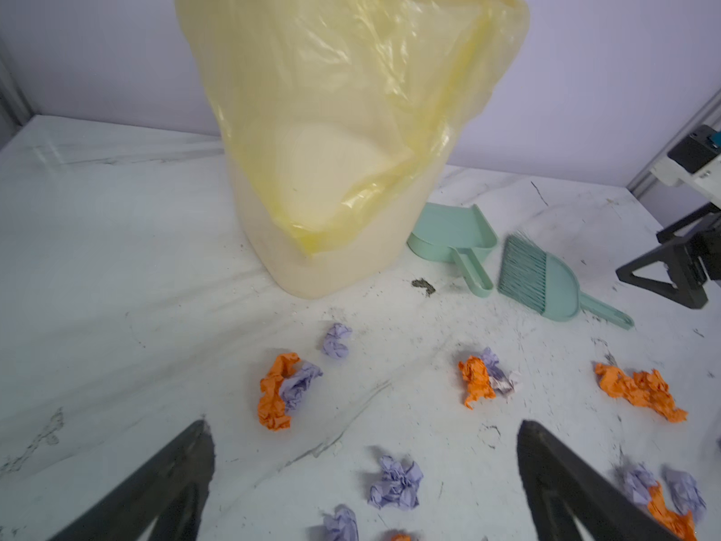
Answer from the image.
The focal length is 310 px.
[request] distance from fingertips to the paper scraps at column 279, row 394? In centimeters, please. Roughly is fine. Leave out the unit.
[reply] 18
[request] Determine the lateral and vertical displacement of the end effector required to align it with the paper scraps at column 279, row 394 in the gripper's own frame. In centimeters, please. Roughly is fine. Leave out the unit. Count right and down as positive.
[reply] (-7, 12)
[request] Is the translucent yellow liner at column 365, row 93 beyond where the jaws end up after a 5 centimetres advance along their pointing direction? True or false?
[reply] true
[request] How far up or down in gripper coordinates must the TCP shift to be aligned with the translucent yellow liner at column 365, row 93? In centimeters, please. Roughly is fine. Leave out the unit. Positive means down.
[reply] -9
